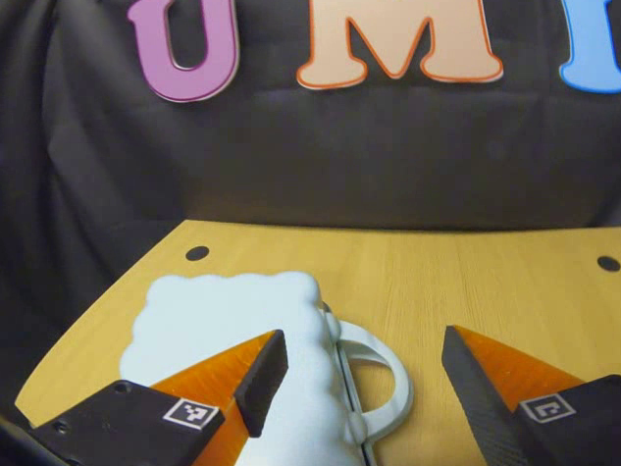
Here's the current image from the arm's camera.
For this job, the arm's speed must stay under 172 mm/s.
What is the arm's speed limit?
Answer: The arm's speed must stay under 172 mm/s.
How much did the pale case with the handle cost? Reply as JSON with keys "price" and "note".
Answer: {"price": null, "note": "can't tell from the photo"}
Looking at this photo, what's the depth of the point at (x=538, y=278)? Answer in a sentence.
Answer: Looking through the camera, the point at (x=538, y=278) is about 43.4 centimeters away.
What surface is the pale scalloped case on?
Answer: A light wooden table
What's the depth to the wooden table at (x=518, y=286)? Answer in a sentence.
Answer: From where the picture was taken, the wooden table at (x=518, y=286) is about 43.1 centimeters away.
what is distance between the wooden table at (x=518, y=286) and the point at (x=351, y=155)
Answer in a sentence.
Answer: From the wooden table at (x=518, y=286) to the point at (x=351, y=155) it is 39.7 centimeters.
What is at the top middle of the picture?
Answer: A peach-orange letter M
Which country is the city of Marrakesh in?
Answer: Morocco
